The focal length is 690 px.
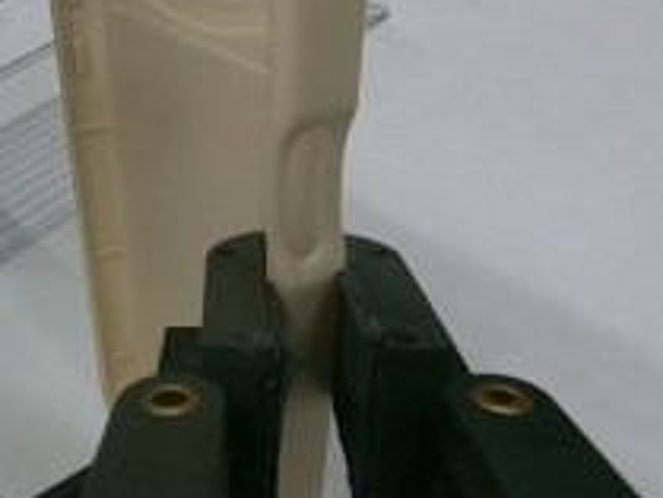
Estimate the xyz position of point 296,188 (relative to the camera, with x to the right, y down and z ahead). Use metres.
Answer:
(-0.004, -0.007, 0.076)

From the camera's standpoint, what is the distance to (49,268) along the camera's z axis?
0.262 metres

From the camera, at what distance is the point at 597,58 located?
0.326 metres

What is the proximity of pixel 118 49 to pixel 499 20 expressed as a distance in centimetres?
29.1

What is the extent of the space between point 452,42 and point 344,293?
0.944ft

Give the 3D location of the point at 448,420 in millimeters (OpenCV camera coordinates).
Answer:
(11, 17, 71)

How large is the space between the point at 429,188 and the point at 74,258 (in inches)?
5.62

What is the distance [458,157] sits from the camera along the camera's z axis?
0.287 m

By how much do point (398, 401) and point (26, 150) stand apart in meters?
0.290

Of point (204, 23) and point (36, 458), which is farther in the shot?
point (36, 458)

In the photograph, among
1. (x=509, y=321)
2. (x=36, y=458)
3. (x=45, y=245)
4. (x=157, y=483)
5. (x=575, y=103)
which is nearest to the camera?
(x=157, y=483)

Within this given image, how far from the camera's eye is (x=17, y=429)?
0.212 m

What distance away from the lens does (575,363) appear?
0.215 metres

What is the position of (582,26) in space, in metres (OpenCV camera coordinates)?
(0.118, -0.106, 0.346)

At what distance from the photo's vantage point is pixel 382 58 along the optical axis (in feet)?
1.134

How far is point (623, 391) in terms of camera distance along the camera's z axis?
0.207 meters

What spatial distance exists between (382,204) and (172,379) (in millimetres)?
207

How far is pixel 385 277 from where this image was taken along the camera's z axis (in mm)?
91

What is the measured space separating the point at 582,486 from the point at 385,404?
0.022 metres

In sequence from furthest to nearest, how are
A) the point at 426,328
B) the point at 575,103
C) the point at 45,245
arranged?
1. the point at 575,103
2. the point at 45,245
3. the point at 426,328

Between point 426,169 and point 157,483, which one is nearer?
point 157,483

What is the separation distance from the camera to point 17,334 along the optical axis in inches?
9.42

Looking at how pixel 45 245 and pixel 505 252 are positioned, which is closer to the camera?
pixel 505 252
